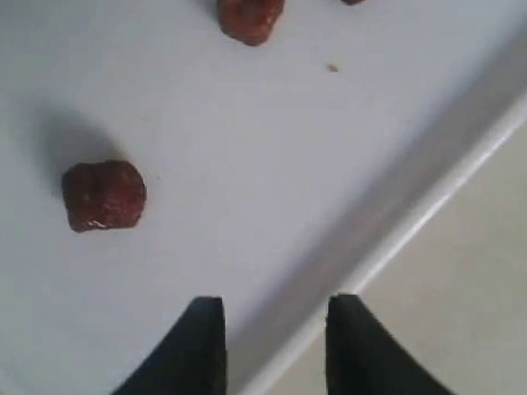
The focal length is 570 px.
Query: Does the wrinkled reddish-brown date near (104, 195) lie left or right of the jaws?
Result: Left
